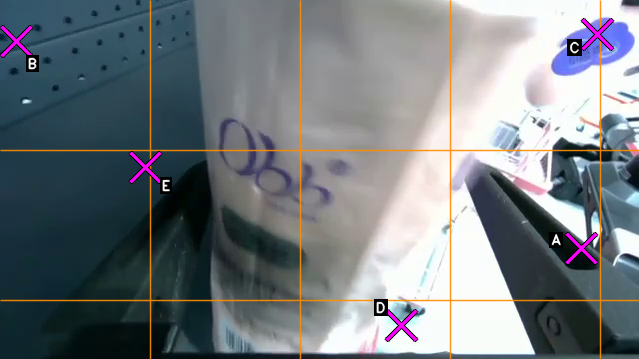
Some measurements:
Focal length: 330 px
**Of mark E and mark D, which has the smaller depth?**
mark E

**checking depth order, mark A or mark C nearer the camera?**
mark A

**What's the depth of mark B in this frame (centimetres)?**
~23.4cm

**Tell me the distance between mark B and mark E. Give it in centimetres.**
~12.4cm

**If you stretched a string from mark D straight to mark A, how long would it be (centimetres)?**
~123.3cm

